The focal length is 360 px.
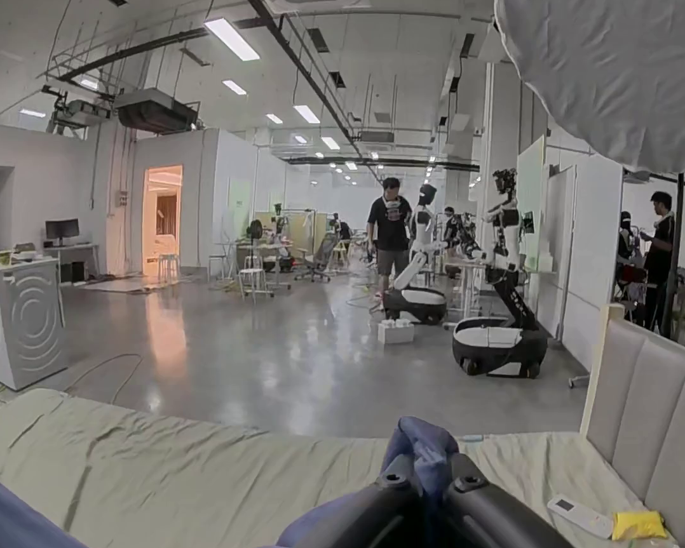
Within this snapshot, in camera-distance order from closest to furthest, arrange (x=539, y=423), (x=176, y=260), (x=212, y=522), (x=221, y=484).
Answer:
1. (x=212, y=522)
2. (x=221, y=484)
3. (x=539, y=423)
4. (x=176, y=260)

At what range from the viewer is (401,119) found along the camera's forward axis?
24.057 ft

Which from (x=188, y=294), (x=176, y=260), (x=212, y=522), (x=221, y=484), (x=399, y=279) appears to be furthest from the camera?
(x=176, y=260)

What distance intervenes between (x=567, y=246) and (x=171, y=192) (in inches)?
290.50

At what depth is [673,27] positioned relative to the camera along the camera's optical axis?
427 mm

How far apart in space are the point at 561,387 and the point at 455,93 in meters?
6.255

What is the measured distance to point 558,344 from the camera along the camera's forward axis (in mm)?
2994

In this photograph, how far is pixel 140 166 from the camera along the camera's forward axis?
703.9cm

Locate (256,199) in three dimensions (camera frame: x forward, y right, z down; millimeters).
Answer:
(7603, -1875, -1588)

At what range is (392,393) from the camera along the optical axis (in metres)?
2.279

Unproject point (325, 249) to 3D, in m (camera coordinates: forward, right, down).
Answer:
(6.793, -0.323, -0.462)

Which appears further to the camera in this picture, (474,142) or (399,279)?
(474,142)

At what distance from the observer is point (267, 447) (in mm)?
864

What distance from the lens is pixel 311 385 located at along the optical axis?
247.1 cm

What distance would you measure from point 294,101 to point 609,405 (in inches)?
306.82

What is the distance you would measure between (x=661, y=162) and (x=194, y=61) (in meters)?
7.938

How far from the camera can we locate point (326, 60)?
6748mm

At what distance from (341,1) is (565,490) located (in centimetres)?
395.9

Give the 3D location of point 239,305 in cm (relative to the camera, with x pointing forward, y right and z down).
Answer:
(500.5, -146.4, 41.1)

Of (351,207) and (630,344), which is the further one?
(351,207)

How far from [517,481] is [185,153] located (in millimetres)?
7891

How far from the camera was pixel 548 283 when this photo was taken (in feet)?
10.898

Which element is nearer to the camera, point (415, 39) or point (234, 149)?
point (415, 39)
